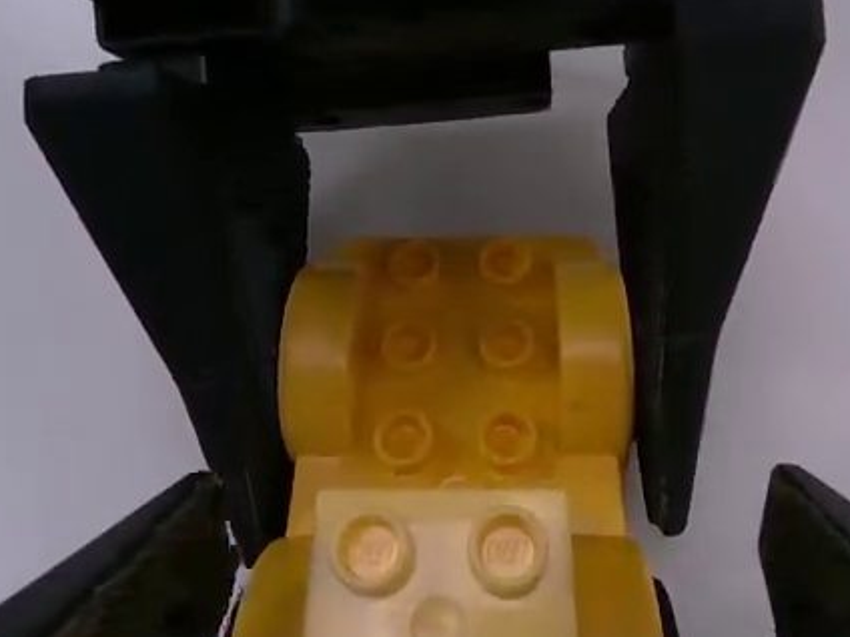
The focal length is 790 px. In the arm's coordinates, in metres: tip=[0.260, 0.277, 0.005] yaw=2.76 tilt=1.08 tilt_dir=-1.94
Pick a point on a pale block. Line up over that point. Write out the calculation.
Pale block: at (442, 573)
Where the gripper would land: (496, 525)
Offset right in the picture ~ -0.006 m
Offset up in the picture ~ -0.006 m
Picture right, in the arm's axes = (cos(yaw), sin(yaw)) = (cos(2.76), sin(2.76)) = (-0.928, 0.372)
Picture up, in the arm's axes = (-sin(yaw), cos(yaw)) = (-0.372, -0.928)
Move = offset right * picture right + offset up * picture up = -0.006 * (-0.928, 0.372) + (-0.006) * (-0.372, -0.928) = (0.008, 0.003) m
Target = tip + move = (0.260, 0.277) + (0.008, 0.003) = (0.268, 0.280) m
Distance to move = sqrt(0.008**2 + 0.003**2) = 0.009 m
Lined up before the move (within 0.02 m)? 0.009 < 0.02, so yes
